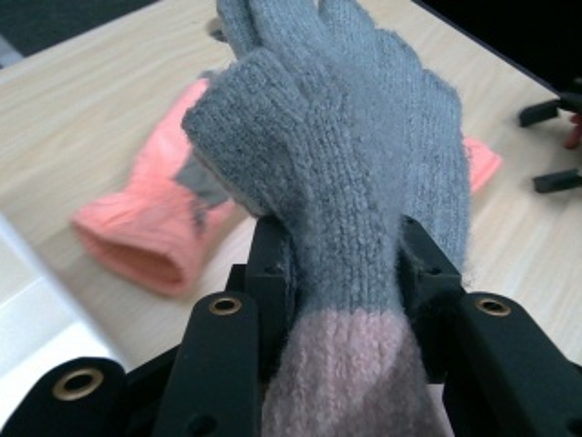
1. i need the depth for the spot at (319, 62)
0.105 m
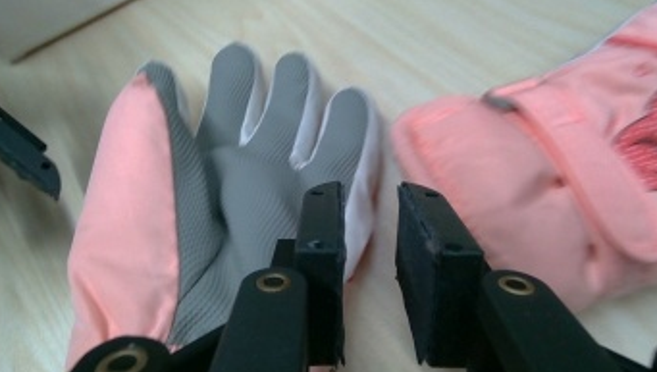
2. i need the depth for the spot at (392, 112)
0.205 m
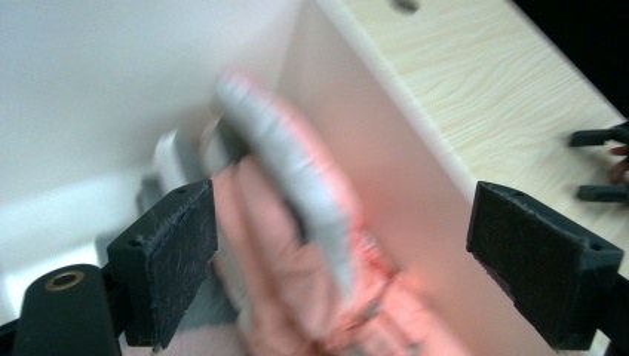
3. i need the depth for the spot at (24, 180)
0.208 m
